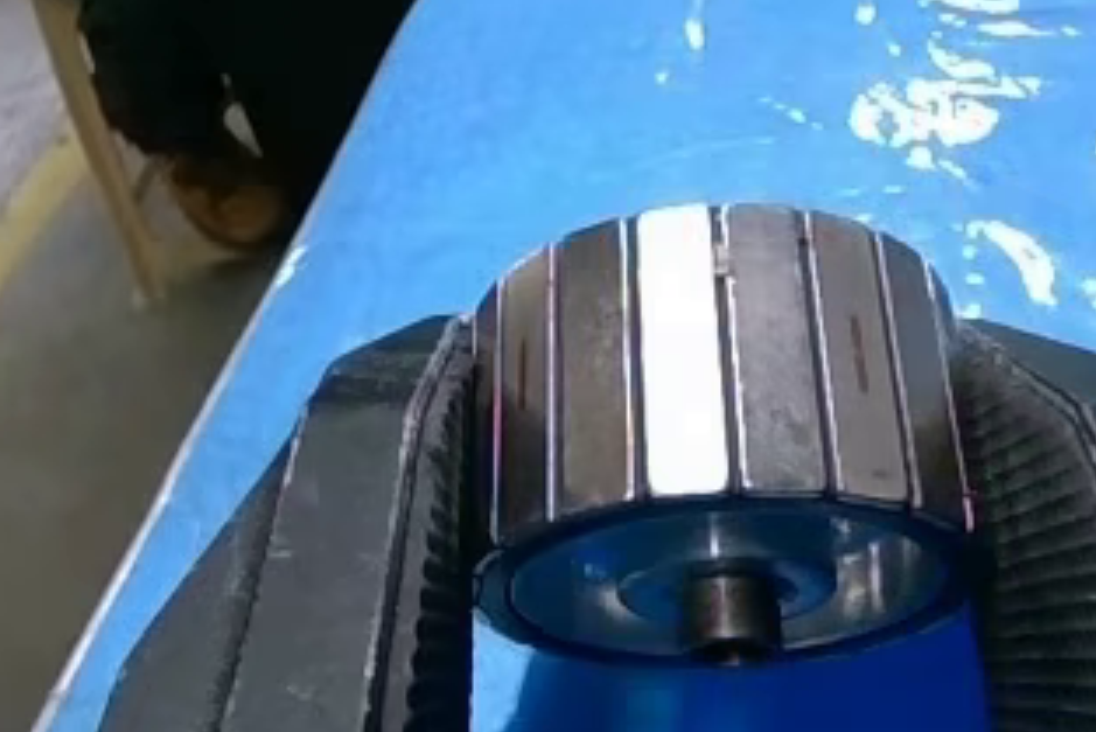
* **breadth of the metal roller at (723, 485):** 3.1 cm
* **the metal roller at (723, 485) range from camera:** 8.2 cm
